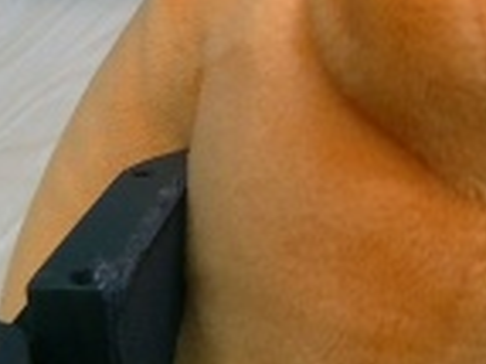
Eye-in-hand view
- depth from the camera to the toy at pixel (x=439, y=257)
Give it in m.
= 0.069
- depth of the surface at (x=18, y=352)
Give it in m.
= 0.069
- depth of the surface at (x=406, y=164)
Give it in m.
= 0.071
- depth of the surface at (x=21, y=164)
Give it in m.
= 0.247
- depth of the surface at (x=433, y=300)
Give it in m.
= 0.068
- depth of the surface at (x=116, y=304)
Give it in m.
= 0.070
